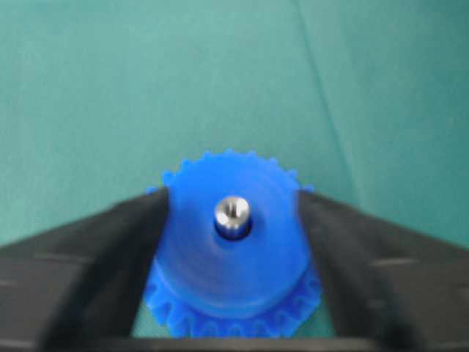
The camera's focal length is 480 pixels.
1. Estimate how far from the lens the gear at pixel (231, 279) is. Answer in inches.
6.4 in
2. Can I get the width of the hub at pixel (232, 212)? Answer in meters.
0.012 m
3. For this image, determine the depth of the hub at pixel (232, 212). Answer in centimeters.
16.8 cm
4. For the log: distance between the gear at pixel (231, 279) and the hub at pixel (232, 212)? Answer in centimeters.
2.3 cm
